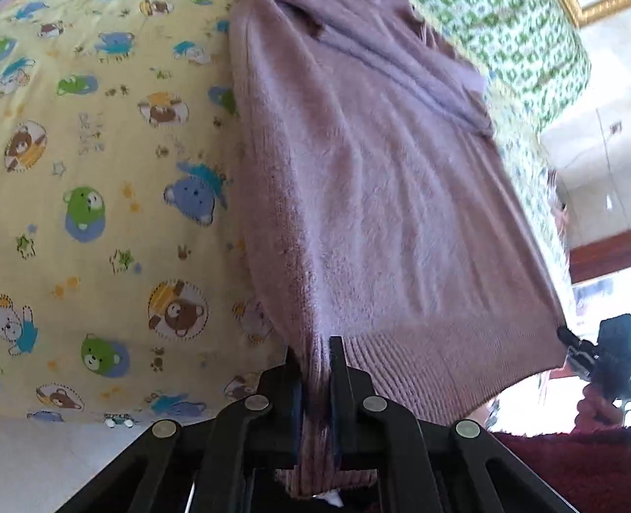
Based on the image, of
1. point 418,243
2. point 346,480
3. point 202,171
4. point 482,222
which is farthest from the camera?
point 482,222

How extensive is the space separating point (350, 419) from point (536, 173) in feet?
2.928

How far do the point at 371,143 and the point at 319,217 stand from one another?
3.79 inches

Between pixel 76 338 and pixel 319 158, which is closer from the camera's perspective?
pixel 76 338

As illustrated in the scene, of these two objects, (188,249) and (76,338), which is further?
(188,249)

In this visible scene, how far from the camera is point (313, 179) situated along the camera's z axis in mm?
179

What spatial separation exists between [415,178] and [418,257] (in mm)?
75

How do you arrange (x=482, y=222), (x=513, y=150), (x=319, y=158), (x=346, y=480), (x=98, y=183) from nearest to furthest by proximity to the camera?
(x=346, y=480), (x=98, y=183), (x=319, y=158), (x=482, y=222), (x=513, y=150)

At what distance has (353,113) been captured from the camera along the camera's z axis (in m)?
0.229

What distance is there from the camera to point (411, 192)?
0.780 feet

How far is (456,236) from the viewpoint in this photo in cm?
25.6

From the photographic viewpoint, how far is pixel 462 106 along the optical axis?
393 mm

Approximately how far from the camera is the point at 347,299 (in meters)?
0.167

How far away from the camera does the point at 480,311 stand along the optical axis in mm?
230

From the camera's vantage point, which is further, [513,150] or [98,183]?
[513,150]

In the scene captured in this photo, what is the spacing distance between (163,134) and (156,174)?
0.028 meters

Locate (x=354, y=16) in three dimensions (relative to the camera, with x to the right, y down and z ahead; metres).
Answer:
(0.045, -0.280, 0.268)

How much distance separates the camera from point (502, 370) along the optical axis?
0.677ft

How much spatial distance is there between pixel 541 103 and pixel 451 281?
92.7 cm

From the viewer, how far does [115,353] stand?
4.47 inches

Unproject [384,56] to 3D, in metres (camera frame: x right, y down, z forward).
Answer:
(0.084, -0.246, 0.304)

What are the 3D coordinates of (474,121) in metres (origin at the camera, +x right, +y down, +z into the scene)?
(0.260, -0.224, 0.411)

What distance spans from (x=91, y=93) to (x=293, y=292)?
0.181 metres
